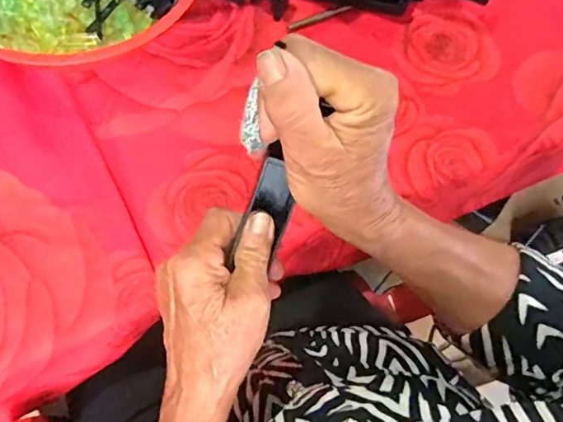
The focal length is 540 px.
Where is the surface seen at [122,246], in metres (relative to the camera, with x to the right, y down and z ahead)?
(-0.134, 0.029, 0.432)

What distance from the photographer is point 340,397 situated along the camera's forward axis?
13.20 inches

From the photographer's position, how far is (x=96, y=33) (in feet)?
1.580

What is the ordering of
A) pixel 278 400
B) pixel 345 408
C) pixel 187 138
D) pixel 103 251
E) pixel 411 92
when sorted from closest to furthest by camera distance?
pixel 345 408 < pixel 278 400 < pixel 103 251 < pixel 187 138 < pixel 411 92

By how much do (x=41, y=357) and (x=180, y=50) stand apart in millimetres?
312

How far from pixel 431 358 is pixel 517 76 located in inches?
12.44

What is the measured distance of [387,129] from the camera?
26.2 cm

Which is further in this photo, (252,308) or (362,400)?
(362,400)

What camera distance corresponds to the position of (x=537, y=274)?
0.345m

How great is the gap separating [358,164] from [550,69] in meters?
0.439

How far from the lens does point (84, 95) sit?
1.581 feet

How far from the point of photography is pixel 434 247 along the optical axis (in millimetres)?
317

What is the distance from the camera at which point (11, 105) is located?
46.1cm

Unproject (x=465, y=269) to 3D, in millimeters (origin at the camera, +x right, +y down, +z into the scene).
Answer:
(102, 34, 324)

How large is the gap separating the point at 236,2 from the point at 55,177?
10.83 inches

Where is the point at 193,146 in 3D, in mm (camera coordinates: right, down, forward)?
(-82, -58, 484)

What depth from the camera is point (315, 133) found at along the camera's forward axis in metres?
0.247

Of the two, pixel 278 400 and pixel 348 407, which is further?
pixel 278 400

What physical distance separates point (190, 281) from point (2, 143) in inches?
10.79

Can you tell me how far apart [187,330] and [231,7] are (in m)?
0.398

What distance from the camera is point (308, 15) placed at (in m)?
0.585

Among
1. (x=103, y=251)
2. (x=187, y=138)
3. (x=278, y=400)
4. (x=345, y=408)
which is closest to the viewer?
(x=345, y=408)

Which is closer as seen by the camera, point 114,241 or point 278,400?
point 278,400
